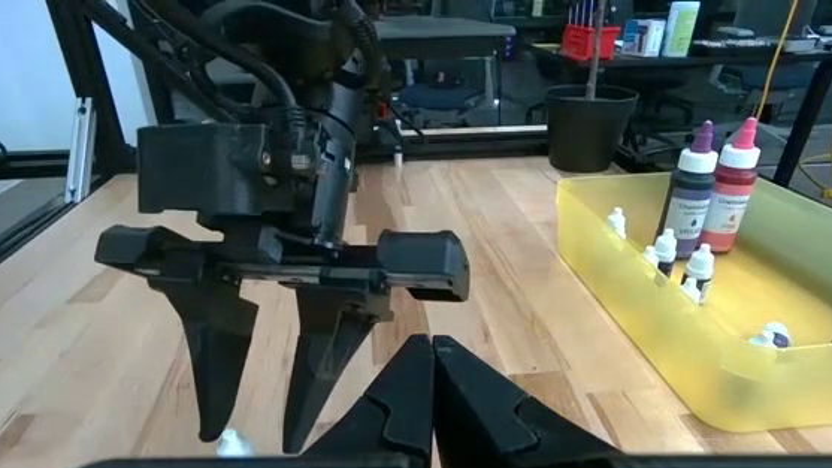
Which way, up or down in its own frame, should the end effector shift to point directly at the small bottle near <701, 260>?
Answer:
down
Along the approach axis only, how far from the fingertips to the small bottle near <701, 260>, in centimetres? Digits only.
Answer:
25.0
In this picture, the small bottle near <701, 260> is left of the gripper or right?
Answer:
right
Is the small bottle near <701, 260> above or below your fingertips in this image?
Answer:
above
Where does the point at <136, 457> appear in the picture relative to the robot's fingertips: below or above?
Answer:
below
